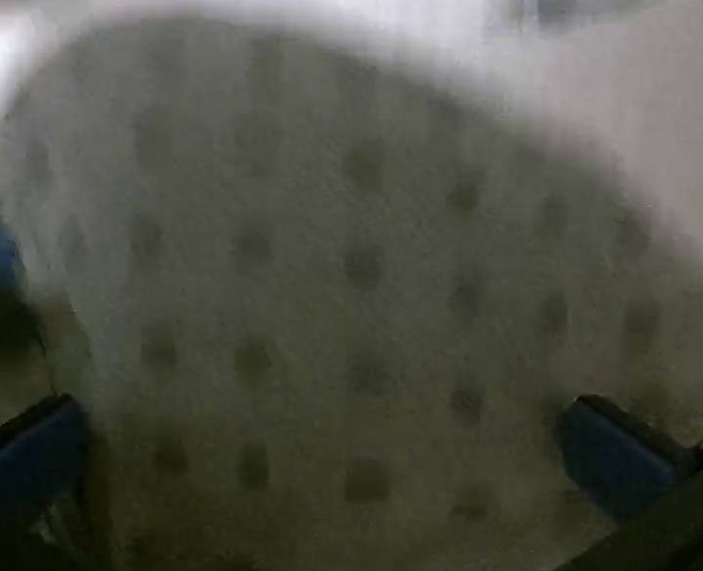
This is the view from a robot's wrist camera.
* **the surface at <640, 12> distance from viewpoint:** 0.281 meters
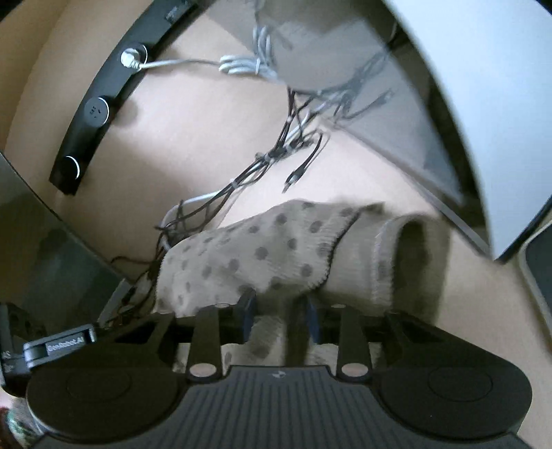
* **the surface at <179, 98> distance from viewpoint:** 0.331 meters
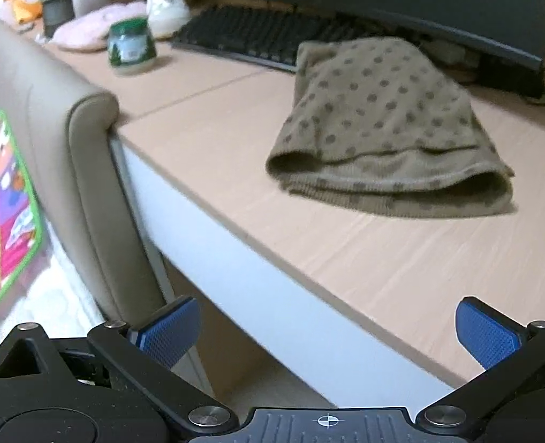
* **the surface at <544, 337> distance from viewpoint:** 0.073 meters
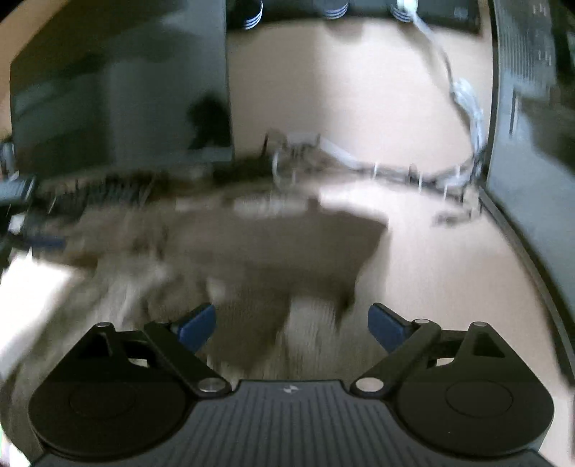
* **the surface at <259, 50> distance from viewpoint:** 0.350 meters
